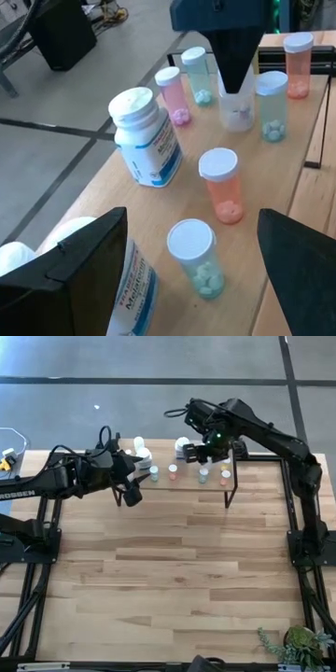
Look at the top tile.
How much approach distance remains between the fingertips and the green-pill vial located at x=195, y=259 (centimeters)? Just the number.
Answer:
4.1
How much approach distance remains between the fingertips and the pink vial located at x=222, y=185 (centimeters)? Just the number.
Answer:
9.4
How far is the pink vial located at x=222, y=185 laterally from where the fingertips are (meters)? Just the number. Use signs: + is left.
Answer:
-0.025
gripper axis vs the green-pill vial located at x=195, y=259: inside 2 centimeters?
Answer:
no
